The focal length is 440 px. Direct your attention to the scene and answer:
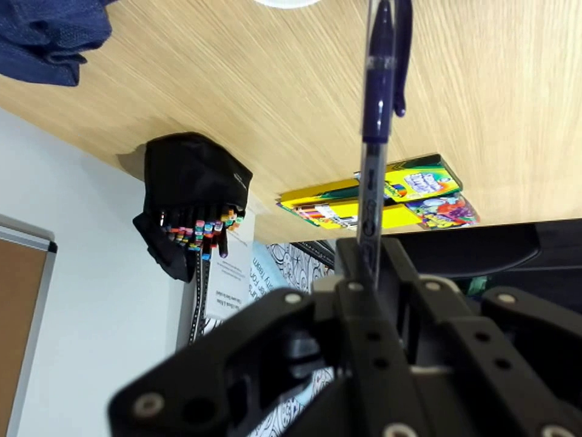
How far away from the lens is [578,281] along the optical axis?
4.428 metres

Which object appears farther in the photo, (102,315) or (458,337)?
(102,315)

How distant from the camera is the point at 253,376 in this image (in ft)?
0.340

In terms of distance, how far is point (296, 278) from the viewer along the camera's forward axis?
174.2cm

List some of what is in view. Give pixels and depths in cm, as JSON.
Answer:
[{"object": "black marker holder", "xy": [190, 170], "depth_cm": 74.3}, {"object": "pen", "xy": [377, 108], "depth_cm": 14.6}]

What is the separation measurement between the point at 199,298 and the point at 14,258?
1.499 ft

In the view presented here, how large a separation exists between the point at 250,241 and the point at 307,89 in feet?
1.782

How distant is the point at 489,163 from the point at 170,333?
790mm

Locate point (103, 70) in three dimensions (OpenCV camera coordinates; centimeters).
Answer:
(-25.2, -20.0, 59.7)

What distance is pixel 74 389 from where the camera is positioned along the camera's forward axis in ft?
2.626

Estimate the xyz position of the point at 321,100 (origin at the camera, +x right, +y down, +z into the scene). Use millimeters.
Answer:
(43, -171, 646)

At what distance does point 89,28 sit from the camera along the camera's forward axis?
474mm

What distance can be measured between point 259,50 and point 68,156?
1.584ft

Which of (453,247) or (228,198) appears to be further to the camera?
(453,247)

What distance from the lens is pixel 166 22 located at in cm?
50.8

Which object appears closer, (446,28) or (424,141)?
(446,28)

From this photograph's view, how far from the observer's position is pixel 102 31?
1.585 feet

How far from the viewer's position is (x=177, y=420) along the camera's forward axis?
82mm
